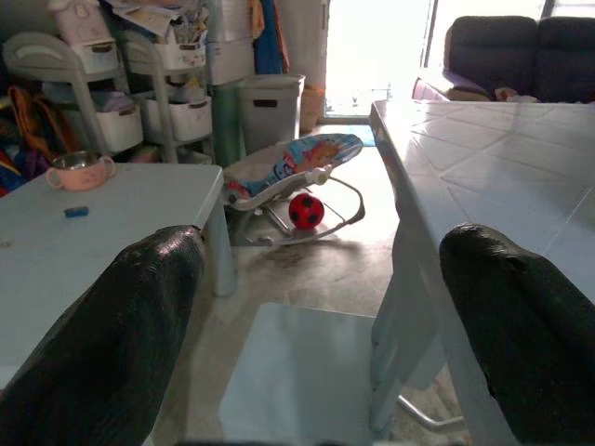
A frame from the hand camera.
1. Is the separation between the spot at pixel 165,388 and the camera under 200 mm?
yes
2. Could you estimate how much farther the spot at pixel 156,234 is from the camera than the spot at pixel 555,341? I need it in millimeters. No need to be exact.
27 mm
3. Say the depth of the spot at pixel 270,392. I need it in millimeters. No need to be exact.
628 mm
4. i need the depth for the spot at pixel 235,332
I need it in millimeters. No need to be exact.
1089 mm
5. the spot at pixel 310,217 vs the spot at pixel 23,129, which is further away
the spot at pixel 310,217
